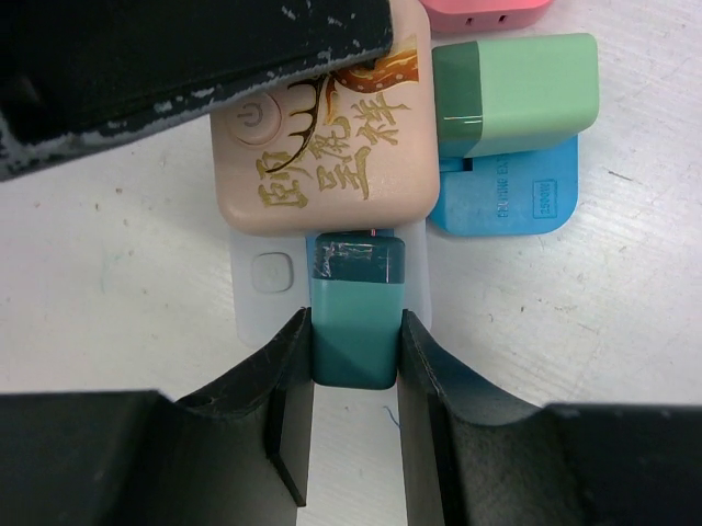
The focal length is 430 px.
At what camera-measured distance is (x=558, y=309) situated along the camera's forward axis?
181mm

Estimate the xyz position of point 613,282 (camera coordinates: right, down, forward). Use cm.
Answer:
(10.4, 0.5, 17.6)

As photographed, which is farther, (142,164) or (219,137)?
(142,164)

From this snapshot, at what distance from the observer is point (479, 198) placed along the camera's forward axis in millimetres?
172

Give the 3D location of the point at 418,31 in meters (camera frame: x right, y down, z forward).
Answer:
(0.014, -0.059, 0.106)

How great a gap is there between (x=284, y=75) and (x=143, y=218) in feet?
0.516

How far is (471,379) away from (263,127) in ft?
0.252

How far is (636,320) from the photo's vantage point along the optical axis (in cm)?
17.6

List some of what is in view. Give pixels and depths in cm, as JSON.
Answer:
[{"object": "teal plug", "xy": [353, 296], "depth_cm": 12.4}, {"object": "power strip", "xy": [269, 274], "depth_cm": 20.4}]

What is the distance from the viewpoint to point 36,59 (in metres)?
0.064

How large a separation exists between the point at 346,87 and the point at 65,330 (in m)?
0.214

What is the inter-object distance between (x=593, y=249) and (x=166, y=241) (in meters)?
0.196

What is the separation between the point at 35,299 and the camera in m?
0.232

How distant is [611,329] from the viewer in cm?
17.8

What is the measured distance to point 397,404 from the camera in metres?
0.070

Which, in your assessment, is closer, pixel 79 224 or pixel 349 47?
pixel 349 47

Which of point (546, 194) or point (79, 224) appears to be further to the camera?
point (79, 224)

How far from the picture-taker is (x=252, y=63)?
8.3cm
